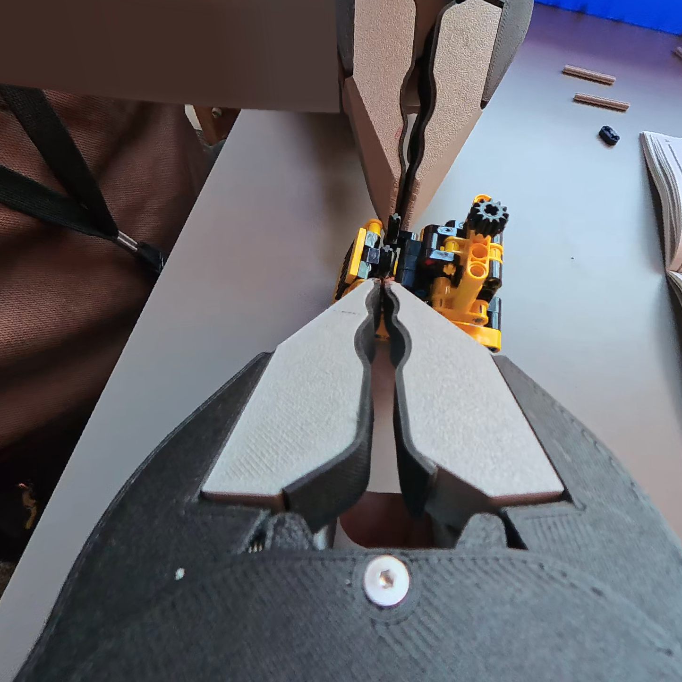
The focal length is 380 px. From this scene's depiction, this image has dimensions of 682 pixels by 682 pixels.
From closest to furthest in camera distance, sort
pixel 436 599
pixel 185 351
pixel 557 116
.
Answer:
1. pixel 436 599
2. pixel 185 351
3. pixel 557 116

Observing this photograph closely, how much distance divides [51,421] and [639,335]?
0.331m

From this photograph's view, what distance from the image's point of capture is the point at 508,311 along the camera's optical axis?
187 millimetres

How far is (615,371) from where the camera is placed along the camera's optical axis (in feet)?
0.566

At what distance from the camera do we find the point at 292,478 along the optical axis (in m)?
0.069

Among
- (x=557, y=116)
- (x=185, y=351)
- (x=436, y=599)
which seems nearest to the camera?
(x=436, y=599)

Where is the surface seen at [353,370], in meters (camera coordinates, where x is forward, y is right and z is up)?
(0.092, 0.004, -0.007)

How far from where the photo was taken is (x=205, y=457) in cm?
7.5

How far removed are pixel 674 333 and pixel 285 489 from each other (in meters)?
0.216

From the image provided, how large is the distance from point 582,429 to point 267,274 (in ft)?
0.536

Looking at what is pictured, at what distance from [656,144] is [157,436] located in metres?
0.336

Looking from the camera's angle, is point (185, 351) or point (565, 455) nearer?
point (565, 455)

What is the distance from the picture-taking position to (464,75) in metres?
0.148

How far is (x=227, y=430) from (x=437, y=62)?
16.1 cm

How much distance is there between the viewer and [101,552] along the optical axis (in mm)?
63

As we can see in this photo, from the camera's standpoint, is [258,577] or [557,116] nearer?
[258,577]

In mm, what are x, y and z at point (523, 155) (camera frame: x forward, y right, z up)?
(232, 121, 123)

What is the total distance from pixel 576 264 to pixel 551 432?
0.545ft

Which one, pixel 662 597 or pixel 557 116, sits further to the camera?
pixel 557 116

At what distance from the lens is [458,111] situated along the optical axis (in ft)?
0.493

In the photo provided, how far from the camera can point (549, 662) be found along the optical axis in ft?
0.140

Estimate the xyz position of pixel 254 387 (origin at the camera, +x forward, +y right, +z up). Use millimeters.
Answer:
(89, -19, -10)

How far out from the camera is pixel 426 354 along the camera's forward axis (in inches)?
3.73
